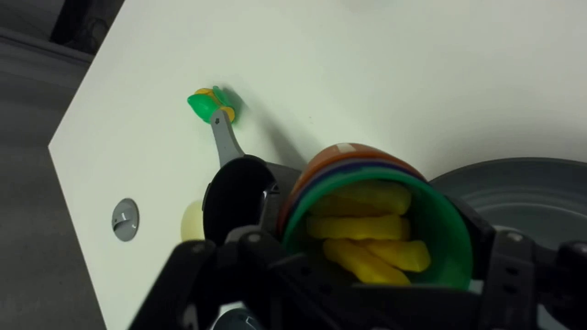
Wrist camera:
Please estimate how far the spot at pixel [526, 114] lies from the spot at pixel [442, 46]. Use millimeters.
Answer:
Roughly 95 millimeters.
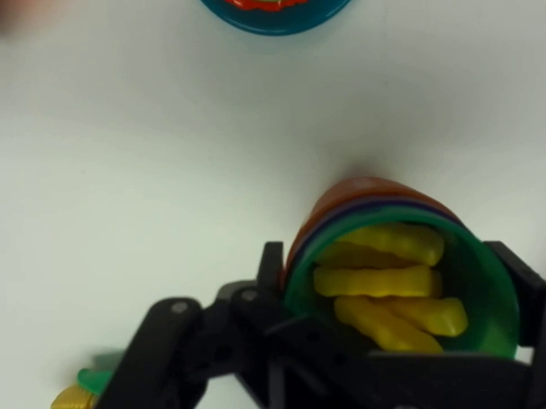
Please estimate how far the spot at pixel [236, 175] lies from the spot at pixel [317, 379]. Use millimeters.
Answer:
Roughly 175 millimeters.
